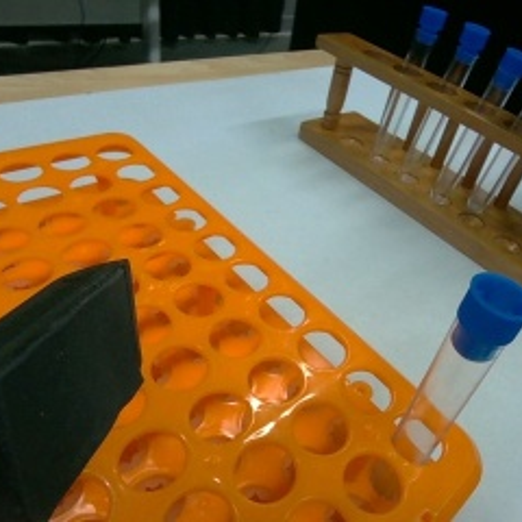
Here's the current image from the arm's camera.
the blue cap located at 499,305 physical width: 1.4 centimeters
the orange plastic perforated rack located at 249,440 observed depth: 14.1 centimeters
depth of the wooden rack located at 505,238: 32.5 centimeters
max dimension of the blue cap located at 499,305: 2.3 centimeters
